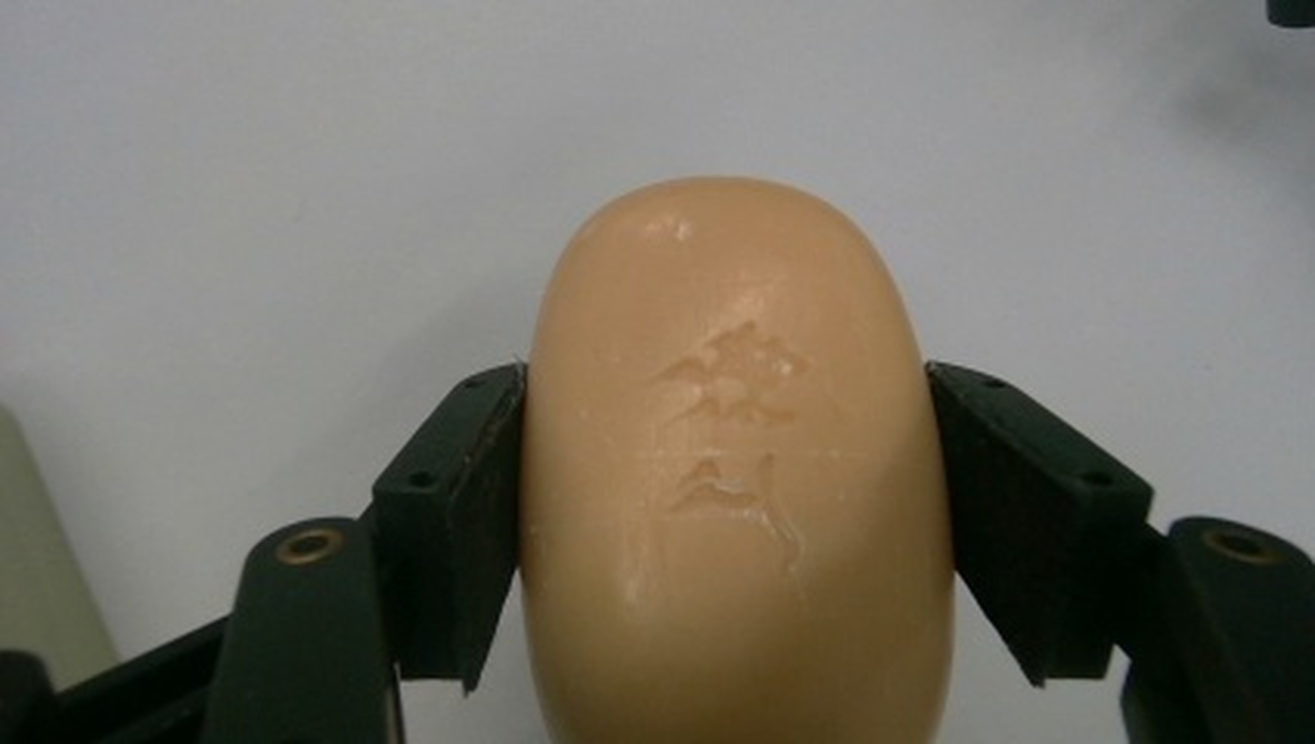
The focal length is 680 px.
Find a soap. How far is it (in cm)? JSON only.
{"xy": [736, 565], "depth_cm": 7.2}
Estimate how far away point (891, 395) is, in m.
0.084
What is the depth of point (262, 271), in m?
0.185
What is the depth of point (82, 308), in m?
0.180
